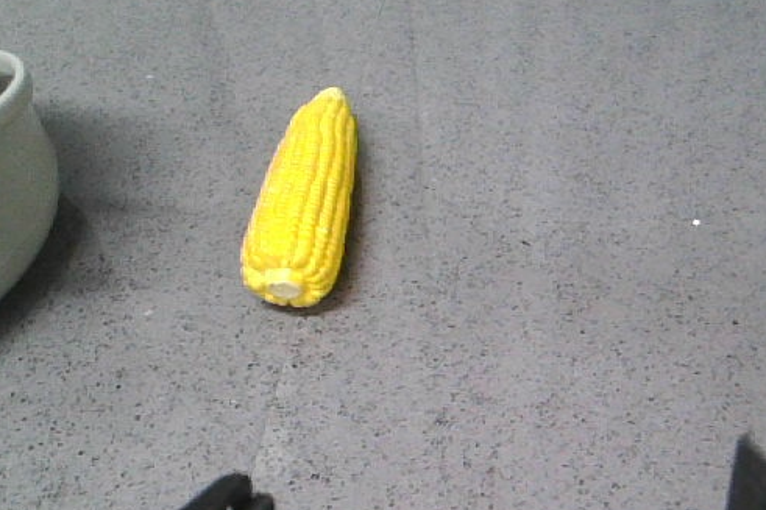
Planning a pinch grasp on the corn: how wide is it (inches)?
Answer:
1.8in
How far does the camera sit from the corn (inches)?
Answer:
15.5in
